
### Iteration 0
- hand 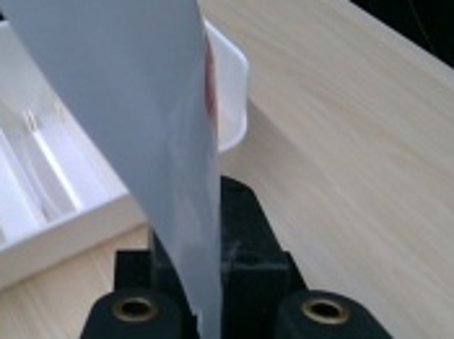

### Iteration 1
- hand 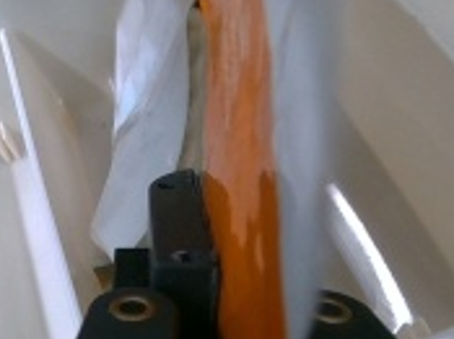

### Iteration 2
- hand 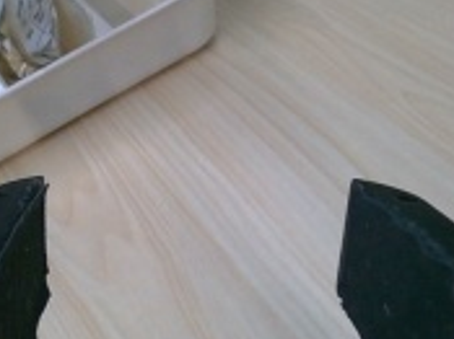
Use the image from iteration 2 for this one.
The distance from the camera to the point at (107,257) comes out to 27 cm.
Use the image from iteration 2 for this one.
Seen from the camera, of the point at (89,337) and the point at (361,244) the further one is the point at (89,337).
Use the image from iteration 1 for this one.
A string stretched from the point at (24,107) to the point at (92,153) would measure 6 cm.
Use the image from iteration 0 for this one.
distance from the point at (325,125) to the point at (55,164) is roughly 20 cm
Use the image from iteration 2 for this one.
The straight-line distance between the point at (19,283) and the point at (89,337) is 18 cm.
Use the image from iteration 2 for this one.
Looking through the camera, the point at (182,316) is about 25 cm away.
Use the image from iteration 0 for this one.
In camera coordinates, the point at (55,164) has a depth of 40 cm.
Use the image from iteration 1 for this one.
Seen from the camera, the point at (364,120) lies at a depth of 21 cm.
